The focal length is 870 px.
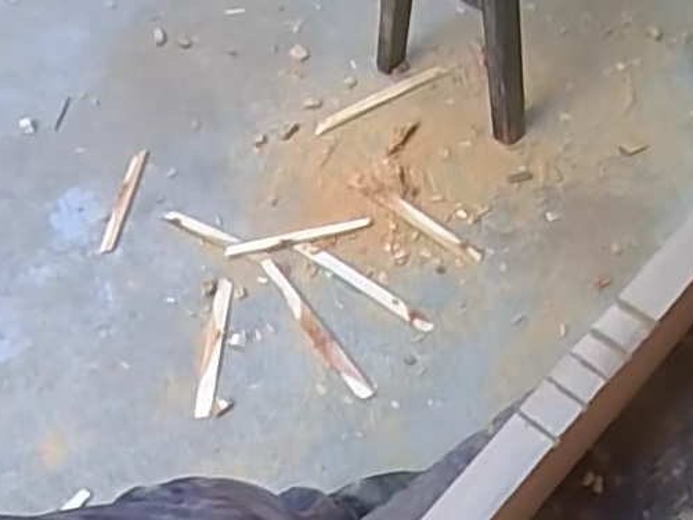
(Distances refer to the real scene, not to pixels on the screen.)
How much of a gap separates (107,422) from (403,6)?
82.0 cm

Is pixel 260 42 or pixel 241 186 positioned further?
pixel 260 42

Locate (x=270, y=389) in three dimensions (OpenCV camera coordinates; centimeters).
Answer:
(-10.1, 17.1, 115.4)

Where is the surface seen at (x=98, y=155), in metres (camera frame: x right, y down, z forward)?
(-0.410, -0.173, 1.444)

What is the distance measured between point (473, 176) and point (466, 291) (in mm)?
229

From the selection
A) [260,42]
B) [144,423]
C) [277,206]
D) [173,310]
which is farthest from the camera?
[260,42]

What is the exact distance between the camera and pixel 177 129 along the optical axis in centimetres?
146.9

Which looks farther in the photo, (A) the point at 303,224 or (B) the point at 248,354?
(A) the point at 303,224

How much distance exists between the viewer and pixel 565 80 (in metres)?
1.531

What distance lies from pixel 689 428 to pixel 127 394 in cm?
82.5

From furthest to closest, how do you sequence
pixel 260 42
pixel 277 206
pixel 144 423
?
pixel 260 42, pixel 277 206, pixel 144 423

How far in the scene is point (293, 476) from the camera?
107.4cm

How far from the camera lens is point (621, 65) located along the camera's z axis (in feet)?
5.065

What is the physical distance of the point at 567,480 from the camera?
48.6 cm

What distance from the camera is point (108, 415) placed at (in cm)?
113.9

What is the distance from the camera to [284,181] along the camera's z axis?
1.401 m

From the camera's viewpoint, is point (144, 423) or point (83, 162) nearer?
point (144, 423)

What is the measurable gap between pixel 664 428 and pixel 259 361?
74.7 cm

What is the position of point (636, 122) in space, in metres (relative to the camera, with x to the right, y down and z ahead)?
(0.477, -0.226, 1.433)

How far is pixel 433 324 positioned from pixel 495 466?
85.8 cm

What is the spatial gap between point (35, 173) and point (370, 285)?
24.02 inches

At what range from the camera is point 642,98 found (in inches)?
58.18

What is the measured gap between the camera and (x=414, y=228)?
1304 mm
